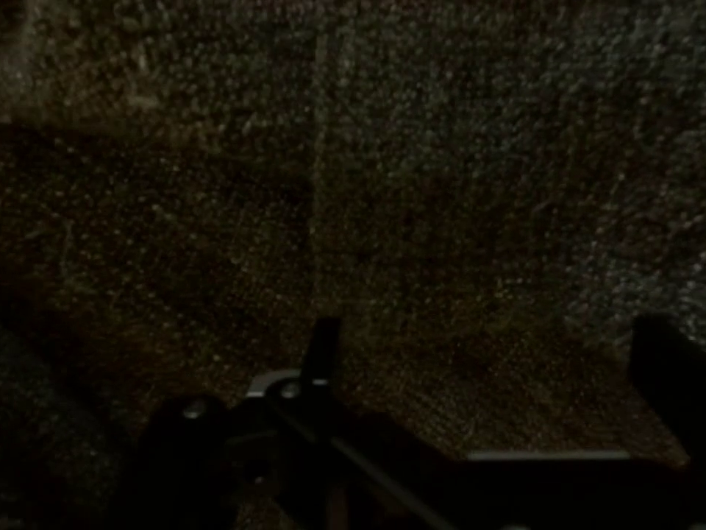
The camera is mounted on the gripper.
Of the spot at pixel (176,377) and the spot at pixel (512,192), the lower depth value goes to the spot at pixel (512,192).
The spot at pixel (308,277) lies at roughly 16.8 cm from the camera.
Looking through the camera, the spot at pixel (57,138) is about 16.2 cm away.
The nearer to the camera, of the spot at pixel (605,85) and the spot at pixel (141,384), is the spot at pixel (605,85).
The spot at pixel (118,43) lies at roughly 14.1 cm from the camera.
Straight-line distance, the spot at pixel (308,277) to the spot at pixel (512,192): 6.7 cm.
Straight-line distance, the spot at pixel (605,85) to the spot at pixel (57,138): 15.6 cm.
